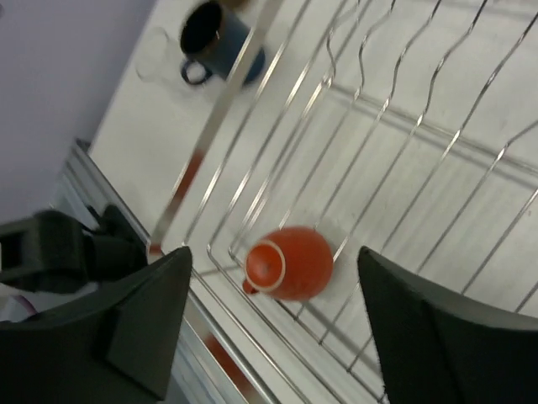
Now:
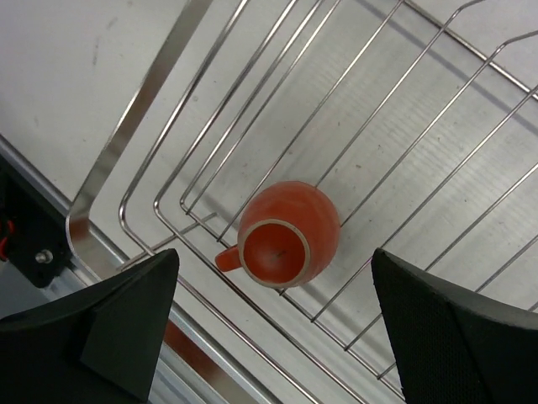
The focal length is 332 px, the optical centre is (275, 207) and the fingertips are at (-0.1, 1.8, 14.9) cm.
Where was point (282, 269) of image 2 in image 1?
[268, 277]
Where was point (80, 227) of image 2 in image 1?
[154, 252]
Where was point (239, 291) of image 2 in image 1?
[262, 316]
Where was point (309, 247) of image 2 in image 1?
[285, 260]
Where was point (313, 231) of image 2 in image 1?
[292, 251]
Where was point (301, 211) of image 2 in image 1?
[286, 238]
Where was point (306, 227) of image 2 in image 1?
[285, 246]
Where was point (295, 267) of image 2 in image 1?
[276, 275]
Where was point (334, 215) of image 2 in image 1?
[325, 248]
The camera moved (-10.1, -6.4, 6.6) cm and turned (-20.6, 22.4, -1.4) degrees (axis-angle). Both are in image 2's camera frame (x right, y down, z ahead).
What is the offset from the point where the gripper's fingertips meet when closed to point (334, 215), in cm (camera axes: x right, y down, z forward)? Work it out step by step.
In image 1: (325, 248)
Lens distortion: small
Corrected for the turn = (325, 248) rotated by (20.6, -22.4, 1.4) degrees = (192, 125)
Parallax in x = 192 − 334 = -142 px
Pixels from centre = 192 − 275 = -83 px
Depth = (focal length × move right − pixels from centre × move ahead) ÷ parallax = (332 × (-10.1) − (-83) × 6.6) ÷ (-142) = (-3353.2 − (-547.8)) ÷ (-142) = -2805.4 ÷ (-142) = 19.8 cm
Right of the camera = (x − centre x) × depth ÷ focal length = (334 − 275) × 19.8 ÷ 332 = 3.5 cm
Down from the camera = (y − centre y) × depth ÷ focal length = (215 − 207) × 19.8 ÷ 332 = 0.5 cm
Offset = (right, down, depth) − fingertips = (3.5, 0.5, 19.8) − (-0.1, 1.8, 14.9) = (3.6, -1.3, 4.9) cm
Between the fingers? no
